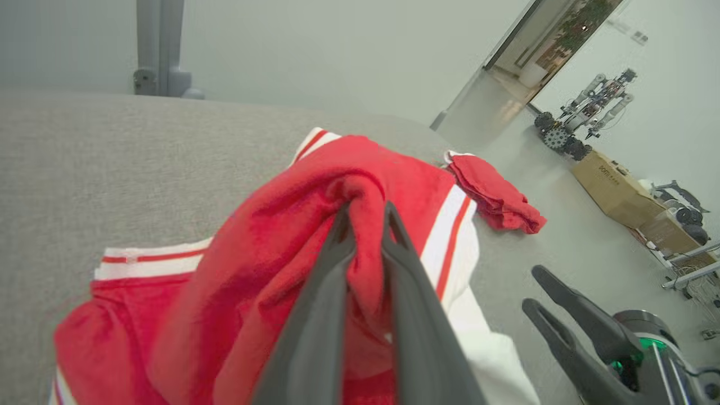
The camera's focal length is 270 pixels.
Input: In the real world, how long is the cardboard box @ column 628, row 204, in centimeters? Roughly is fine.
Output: Around 65 centimeters, longest side.
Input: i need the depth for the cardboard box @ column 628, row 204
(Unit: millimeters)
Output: It's roughly 1916 millimeters from the lens.
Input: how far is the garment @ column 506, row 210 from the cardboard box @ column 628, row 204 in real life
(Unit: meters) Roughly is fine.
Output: It comes to 2.32 meters.
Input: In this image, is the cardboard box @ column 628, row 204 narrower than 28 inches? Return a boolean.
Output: True
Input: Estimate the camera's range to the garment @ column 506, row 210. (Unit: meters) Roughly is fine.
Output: The garment @ column 506, row 210 sits about 0.39 meters away.
